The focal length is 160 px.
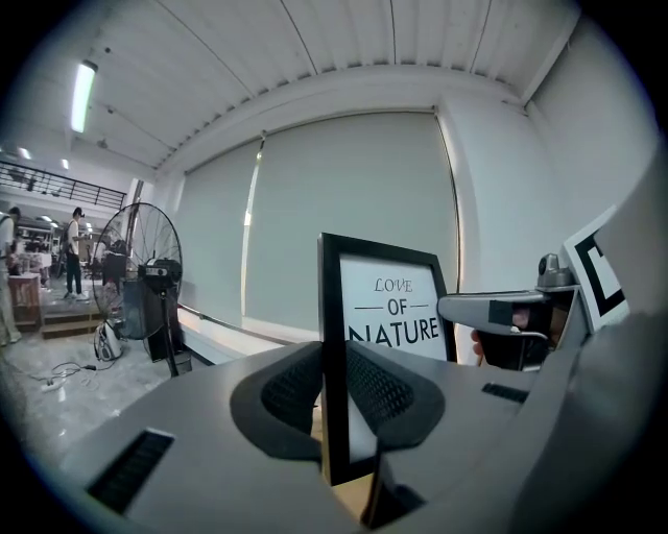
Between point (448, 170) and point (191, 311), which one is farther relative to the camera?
point (191, 311)

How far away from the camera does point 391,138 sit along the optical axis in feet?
4.203

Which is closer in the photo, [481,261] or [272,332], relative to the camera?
[481,261]

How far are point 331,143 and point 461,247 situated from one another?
1623mm

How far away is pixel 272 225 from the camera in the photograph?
5.090ft

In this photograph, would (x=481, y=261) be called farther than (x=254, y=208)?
No

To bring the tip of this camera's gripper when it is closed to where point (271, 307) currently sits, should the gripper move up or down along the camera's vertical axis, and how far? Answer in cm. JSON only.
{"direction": "down", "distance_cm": 37.1}

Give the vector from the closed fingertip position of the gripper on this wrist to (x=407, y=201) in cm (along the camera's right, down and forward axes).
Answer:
(61.6, -60.6, 112.8)

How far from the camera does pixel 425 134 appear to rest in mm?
1197

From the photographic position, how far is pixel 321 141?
146.3 cm

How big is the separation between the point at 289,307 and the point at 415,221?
1384 millimetres

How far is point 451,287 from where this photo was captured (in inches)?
44.34

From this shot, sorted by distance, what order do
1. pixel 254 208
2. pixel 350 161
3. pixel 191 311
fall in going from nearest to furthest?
1. pixel 350 161
2. pixel 254 208
3. pixel 191 311

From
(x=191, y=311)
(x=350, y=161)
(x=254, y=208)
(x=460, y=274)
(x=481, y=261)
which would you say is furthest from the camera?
(x=191, y=311)

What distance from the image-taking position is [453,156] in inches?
42.79

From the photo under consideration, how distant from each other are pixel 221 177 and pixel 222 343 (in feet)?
7.321

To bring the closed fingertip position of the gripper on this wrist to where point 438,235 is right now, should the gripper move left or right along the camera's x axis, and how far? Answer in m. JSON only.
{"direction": "right", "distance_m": 0.855}

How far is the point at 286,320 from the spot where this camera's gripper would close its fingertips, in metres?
1.533

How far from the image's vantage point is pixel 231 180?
1.774 metres

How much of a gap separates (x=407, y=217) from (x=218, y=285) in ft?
7.391

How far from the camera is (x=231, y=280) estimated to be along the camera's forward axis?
1.679 m

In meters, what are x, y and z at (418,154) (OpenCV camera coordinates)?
(0.787, -1.056, 1.218)

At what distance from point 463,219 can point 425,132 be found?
3.256 feet

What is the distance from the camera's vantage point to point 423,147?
120.4 centimetres

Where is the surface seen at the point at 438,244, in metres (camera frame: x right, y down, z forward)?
(0.858, -0.175, 1.165)

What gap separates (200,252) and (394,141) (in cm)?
278.7

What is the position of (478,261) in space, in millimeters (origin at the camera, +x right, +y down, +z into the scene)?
(1045, -32, 919)
